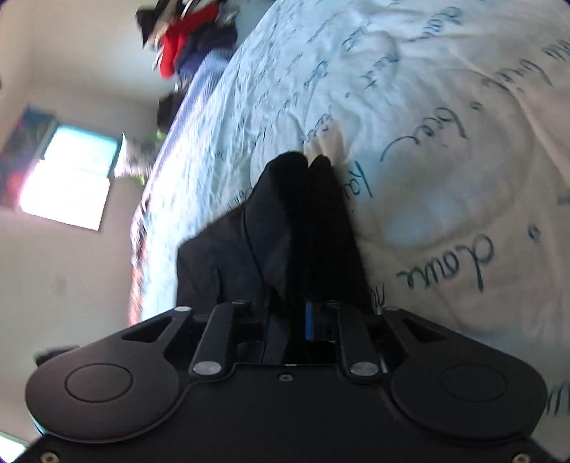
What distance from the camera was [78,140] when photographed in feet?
6.890

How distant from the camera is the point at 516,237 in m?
0.072

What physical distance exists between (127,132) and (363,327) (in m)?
3.267

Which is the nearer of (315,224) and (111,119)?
(315,224)

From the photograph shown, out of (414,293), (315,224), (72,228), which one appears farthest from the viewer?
(72,228)

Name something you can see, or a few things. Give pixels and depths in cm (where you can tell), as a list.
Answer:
- sheet [445, 178]: 10.4 cm
- bright window [68, 178]
- pants [303, 221]: 14.9 cm

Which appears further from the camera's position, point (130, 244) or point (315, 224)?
point (130, 244)

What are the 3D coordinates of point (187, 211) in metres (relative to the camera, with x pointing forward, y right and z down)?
(0.508, -0.203, -0.044)

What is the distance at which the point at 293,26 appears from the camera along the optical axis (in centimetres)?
29.3

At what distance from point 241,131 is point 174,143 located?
115.9 cm

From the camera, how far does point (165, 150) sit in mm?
1380

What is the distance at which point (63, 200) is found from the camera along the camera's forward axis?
1.897 metres

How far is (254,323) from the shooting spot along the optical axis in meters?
0.090

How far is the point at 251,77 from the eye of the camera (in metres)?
0.376

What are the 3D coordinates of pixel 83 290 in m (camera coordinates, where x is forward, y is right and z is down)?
(1.810, -1.833, 0.511)

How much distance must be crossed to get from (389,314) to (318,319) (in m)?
0.026

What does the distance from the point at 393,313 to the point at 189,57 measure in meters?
2.060

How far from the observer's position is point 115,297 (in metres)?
1.979
